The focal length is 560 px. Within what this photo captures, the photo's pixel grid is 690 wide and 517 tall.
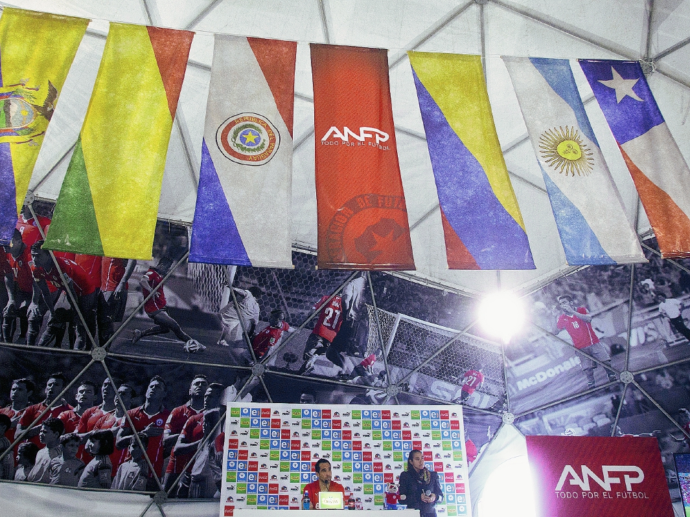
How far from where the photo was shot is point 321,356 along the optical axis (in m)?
10.5

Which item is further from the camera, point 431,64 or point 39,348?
point 39,348

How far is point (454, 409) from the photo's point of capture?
30.9ft

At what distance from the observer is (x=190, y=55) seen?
8.35 metres

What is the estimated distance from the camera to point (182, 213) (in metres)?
9.86

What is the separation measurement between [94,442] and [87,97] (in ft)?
18.0

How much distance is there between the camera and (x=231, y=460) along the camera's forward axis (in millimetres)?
8585

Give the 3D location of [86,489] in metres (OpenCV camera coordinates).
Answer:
(-4.10, 3.67, 8.86)

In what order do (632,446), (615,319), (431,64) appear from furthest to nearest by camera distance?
(615,319) → (431,64) → (632,446)

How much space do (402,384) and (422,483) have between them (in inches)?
94.8

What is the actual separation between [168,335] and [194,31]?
5.24m

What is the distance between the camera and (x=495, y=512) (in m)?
10.1

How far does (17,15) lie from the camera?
632cm

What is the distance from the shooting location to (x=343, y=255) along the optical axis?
580cm

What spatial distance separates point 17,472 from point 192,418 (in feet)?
8.87

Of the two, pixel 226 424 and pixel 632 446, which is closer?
pixel 632 446

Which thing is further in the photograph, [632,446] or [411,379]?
[411,379]

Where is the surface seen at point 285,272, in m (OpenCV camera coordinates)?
(-1.11, 0.27, 10.46)

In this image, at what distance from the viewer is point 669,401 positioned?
9607 millimetres

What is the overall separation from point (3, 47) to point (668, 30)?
8728mm

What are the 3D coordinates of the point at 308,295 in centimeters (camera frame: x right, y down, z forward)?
(-68, 69, 1050)

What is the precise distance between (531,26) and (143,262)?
23.8 ft

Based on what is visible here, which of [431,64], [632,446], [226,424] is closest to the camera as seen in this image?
[632,446]
